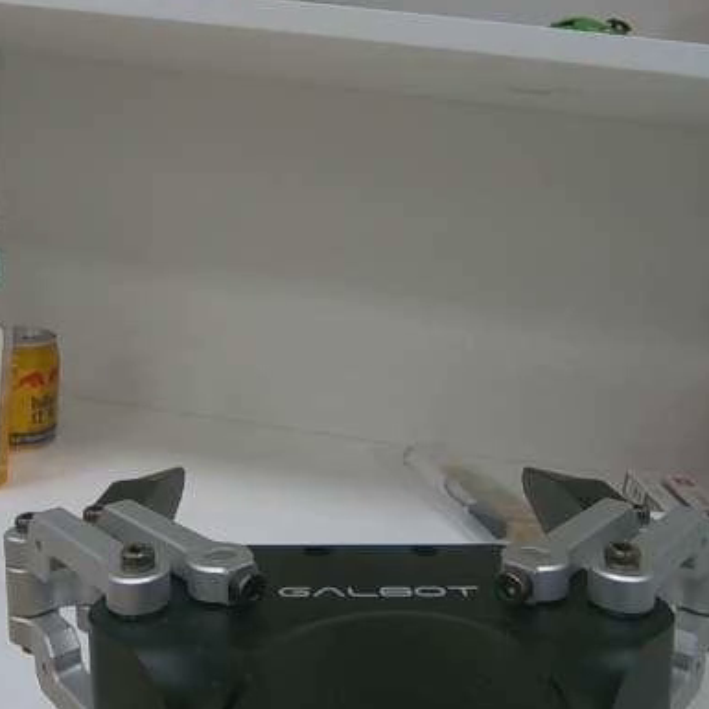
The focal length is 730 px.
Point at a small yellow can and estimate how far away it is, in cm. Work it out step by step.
Pixel: (34, 343)
Endpoints: (34, 328), (34, 444)
Size in the image = 444 - 328 = 116 px
Real size ~ 9.6 cm
Distance from the camera = focal length * real size / size in the image = 730 * 9.6 / 116 = 60.4 cm
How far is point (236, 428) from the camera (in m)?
0.697
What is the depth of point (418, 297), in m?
0.676
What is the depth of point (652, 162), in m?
0.633
